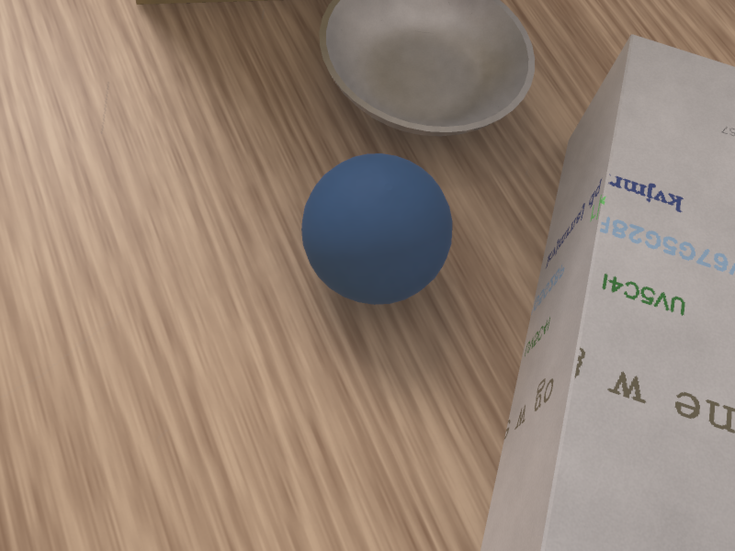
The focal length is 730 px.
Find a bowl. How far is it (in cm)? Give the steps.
Pixel: (428, 61)
Edges: (327, 67), (534, 67)
Size in the image = 534 − 327 = 207 px
Actual size ≈ 9.4 cm
Distance from the camera = focal length × actual size ÷ size in the image = 730 × 9.4 ÷ 207 = 33.1 cm
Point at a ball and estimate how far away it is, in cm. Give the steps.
Pixel: (377, 229)
Edges: (376, 153), (376, 304)
Size in the image = 304 − 153 = 151 px
Actual size ≈ 5.4 cm
Distance from the camera = focal length × actual size ÷ size in the image = 730 × 5.4 ÷ 151 = 26.1 cm
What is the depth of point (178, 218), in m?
0.299
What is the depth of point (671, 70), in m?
0.278
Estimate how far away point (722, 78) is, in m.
0.279
